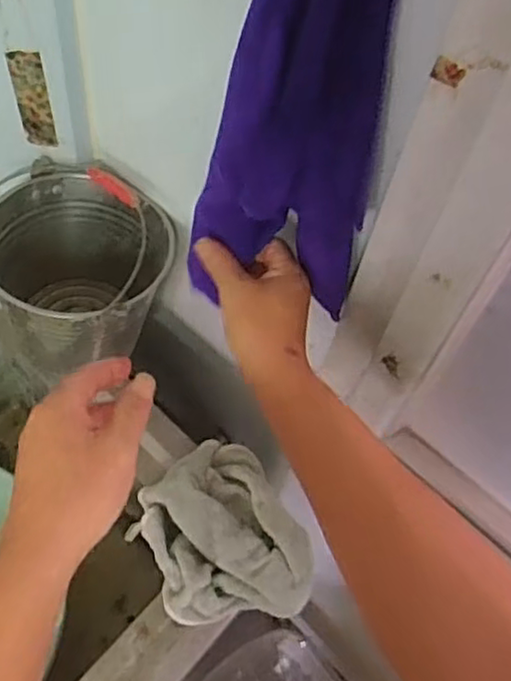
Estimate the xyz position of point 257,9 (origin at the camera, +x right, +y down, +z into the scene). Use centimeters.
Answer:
(0.2, -22.5, 41.6)

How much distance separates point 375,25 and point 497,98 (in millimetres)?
88

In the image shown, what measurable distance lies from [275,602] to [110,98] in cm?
57.4

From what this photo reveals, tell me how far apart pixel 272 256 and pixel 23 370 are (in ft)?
1.690

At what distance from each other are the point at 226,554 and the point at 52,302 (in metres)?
0.398

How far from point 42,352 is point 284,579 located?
0.368m

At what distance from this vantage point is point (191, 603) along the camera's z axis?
0.711 meters

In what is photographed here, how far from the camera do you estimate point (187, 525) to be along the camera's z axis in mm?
737

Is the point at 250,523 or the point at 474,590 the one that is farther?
the point at 250,523

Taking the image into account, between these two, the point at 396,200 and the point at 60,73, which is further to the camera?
the point at 60,73

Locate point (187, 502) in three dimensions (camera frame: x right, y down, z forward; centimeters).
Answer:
(-7.7, 17.2, 74.3)

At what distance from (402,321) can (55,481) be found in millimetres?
299

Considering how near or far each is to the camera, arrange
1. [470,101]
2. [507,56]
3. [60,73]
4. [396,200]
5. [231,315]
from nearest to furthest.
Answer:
1. [507,56]
2. [470,101]
3. [396,200]
4. [231,315]
5. [60,73]

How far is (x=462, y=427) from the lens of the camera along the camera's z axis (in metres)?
0.781

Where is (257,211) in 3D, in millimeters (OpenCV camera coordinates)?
(1, -102, 501)

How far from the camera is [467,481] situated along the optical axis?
71.7cm

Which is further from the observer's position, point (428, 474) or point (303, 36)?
point (428, 474)

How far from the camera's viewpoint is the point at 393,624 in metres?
0.431

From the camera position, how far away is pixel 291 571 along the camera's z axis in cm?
71.7

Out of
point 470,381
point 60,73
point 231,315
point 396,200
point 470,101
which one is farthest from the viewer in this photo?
point 470,381

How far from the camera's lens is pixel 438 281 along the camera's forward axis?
0.483 meters

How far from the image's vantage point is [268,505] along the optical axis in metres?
0.749

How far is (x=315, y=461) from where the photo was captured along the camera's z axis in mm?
481
